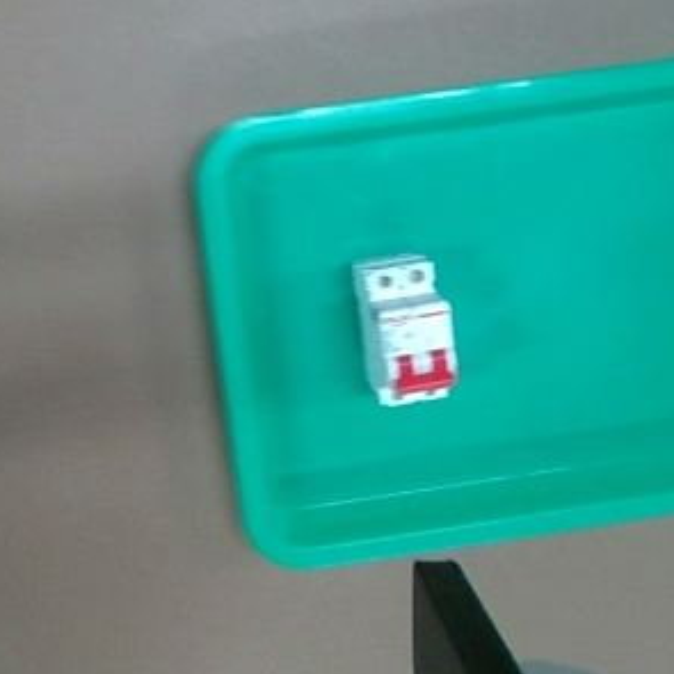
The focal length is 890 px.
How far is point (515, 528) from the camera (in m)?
0.516
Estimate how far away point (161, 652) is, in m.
0.549
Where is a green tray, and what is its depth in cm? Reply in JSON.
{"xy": [608, 225], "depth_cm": 50.8}
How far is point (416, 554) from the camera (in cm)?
54.1
